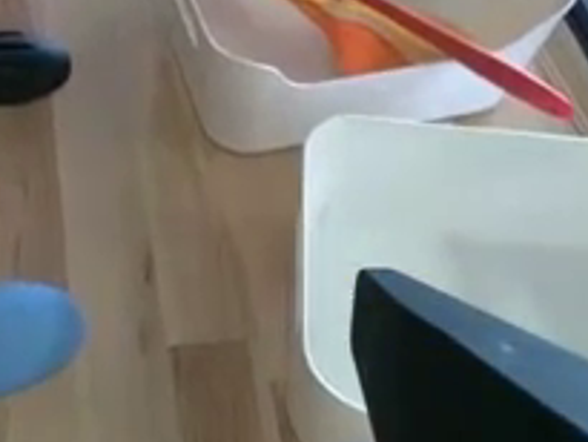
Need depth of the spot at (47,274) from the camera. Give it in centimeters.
45.2 cm
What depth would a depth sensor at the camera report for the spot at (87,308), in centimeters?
44.6 cm
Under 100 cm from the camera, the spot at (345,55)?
Yes
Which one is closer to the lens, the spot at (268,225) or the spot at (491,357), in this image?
The spot at (491,357)
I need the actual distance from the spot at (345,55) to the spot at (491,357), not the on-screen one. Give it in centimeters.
45.7 cm
